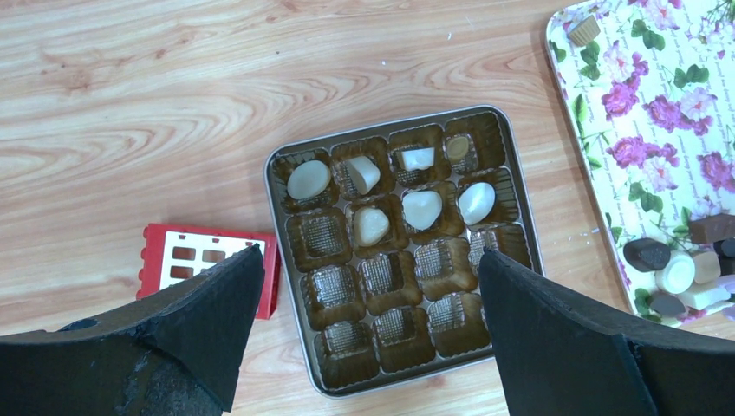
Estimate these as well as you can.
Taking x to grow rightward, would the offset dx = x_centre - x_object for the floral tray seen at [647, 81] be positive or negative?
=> negative
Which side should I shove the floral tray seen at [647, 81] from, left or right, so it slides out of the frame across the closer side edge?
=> left
